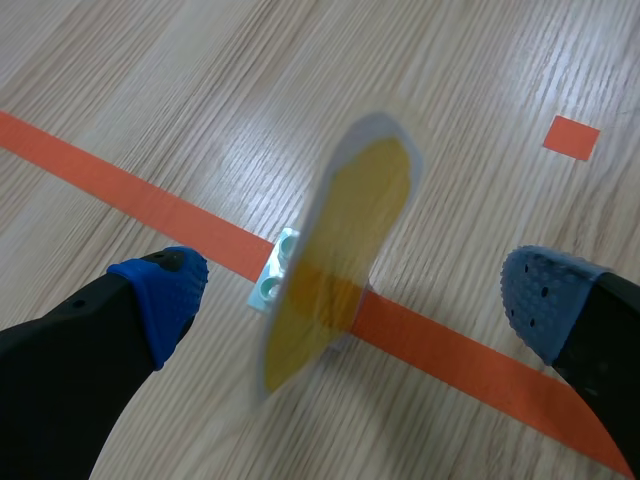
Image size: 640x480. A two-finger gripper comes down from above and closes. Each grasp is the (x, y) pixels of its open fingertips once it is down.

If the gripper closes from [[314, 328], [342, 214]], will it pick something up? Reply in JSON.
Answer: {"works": false, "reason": "too_narrow"}

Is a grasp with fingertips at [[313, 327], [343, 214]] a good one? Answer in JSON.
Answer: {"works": false, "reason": "too_narrow"}

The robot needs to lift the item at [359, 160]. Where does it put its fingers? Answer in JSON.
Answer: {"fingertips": [[282, 239], [381, 300]]}

